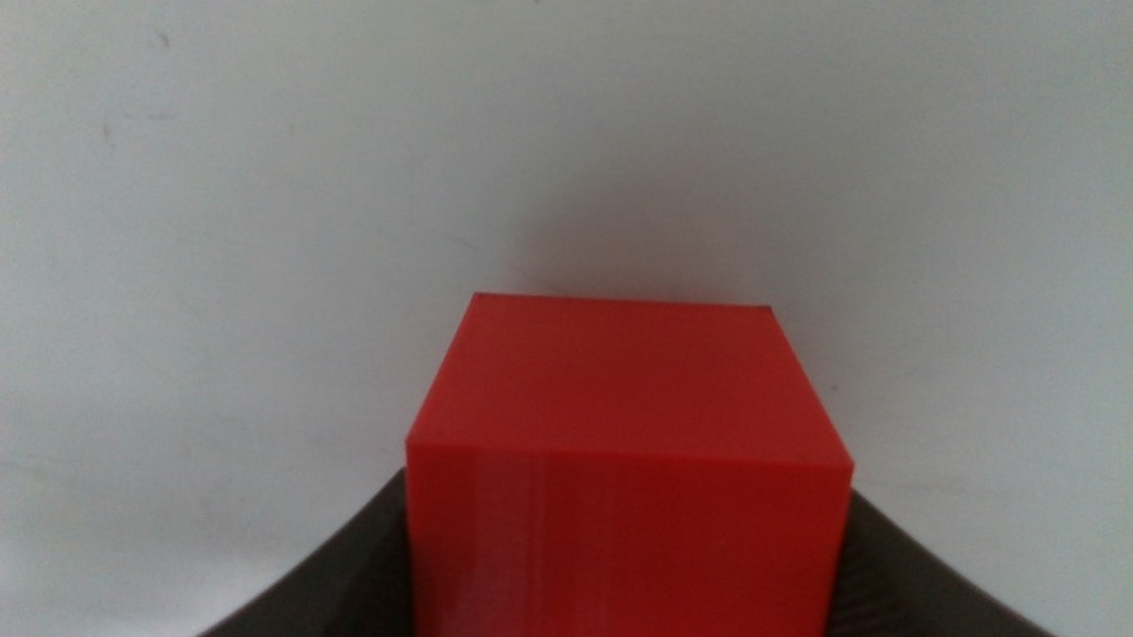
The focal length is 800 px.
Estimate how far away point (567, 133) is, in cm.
14.2
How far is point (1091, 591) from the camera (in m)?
0.17
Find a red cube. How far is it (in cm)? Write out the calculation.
Location: (624, 464)
Edge pixels: (408, 465), (852, 465)
Span in pixels = 852 − 408 = 444 px
True span ≈ 5.2 cm
Depth = focal length × true span ÷ span in pixels = 800 × 5.2 ÷ 444 = 9.4 cm
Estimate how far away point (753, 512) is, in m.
0.10
